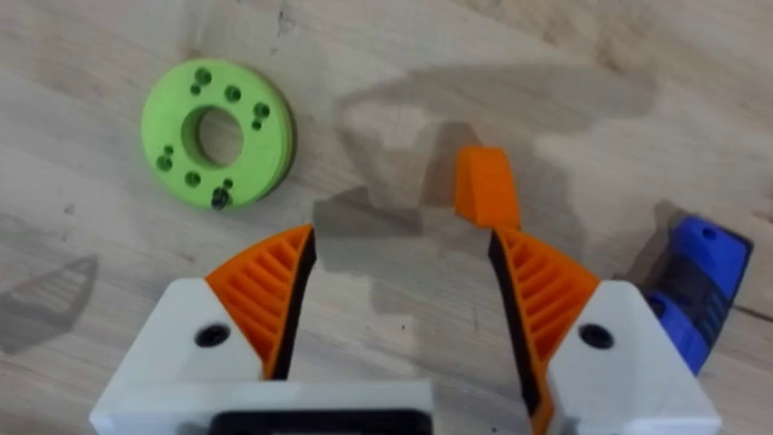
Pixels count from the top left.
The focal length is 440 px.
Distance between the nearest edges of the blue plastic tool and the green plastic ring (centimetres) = 24
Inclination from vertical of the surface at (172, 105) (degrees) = 87
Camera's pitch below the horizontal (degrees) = 76
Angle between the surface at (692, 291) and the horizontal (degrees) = 20
